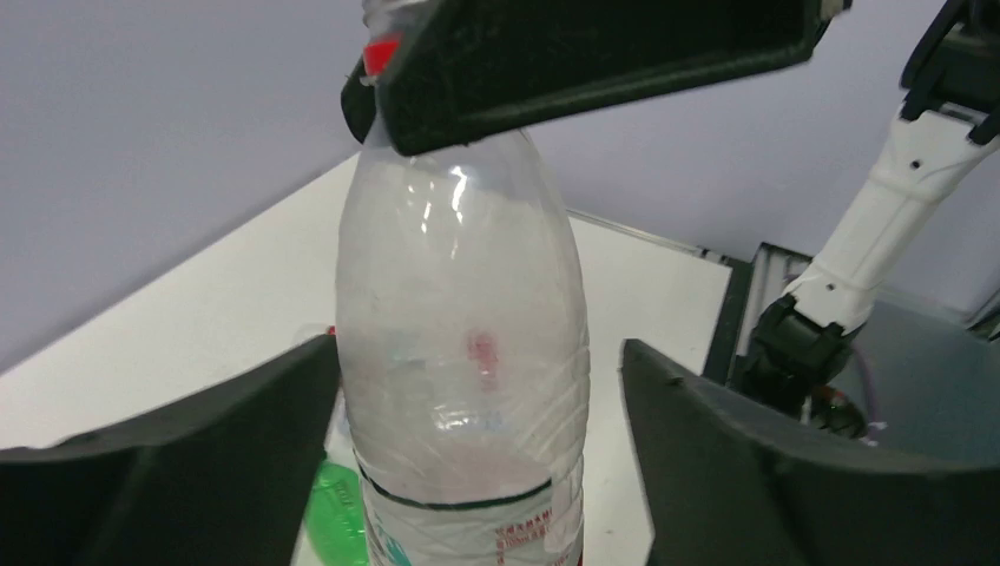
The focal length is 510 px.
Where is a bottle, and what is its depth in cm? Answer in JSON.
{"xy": [464, 307], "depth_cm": 10.4}
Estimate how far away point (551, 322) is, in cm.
11.2
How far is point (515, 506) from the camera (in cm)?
11.2
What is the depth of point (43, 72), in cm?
50.8
